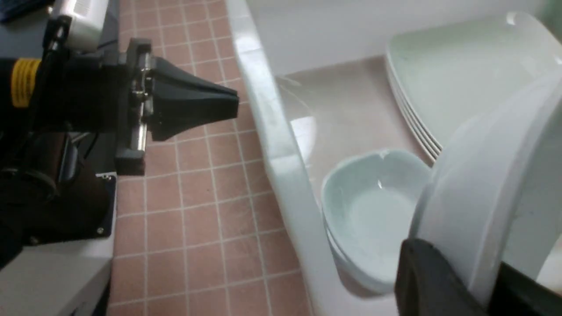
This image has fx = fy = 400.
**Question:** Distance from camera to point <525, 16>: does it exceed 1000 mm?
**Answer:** No

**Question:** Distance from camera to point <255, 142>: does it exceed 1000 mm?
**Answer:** No

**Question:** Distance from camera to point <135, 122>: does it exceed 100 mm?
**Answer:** Yes

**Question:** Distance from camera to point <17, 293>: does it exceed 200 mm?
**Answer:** Yes

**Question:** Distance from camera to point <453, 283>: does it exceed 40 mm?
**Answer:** Yes

